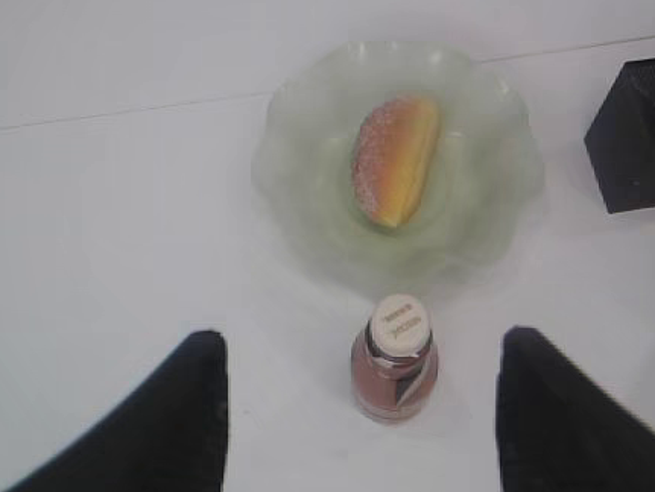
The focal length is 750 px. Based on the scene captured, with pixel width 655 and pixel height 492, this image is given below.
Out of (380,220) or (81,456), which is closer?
(81,456)

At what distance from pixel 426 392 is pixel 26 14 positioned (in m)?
0.512

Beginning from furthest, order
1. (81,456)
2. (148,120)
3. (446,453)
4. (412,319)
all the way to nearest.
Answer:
1. (148,120)
2. (446,453)
3. (412,319)
4. (81,456)

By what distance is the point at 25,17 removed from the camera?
697 mm

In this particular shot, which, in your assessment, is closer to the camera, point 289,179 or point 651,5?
point 289,179

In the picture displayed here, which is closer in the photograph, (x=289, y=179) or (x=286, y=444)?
(x=286, y=444)

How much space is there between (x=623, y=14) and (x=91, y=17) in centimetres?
49.1

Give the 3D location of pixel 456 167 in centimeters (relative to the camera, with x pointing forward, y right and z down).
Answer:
(60.8, 10.6, -6.4)

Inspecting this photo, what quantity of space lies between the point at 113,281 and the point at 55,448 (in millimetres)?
125

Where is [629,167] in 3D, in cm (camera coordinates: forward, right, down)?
(53.8, 22.0, -5.7)

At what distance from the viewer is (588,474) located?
0.082m

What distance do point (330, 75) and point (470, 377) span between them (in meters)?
0.260

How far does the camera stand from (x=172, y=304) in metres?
0.582

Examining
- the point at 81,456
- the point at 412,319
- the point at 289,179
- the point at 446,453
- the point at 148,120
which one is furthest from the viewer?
the point at 148,120

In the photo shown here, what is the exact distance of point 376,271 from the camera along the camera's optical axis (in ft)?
1.840

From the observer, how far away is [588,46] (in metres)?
0.655

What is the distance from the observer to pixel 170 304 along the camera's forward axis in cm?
58.3

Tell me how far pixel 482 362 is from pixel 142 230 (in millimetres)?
285

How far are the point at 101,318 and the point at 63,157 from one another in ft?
0.492

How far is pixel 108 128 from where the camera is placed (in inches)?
25.40

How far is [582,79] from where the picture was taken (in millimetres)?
641

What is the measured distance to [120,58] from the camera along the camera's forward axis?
2.210 ft

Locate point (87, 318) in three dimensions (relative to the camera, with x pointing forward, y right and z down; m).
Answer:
(0.582, -0.182, 0.054)
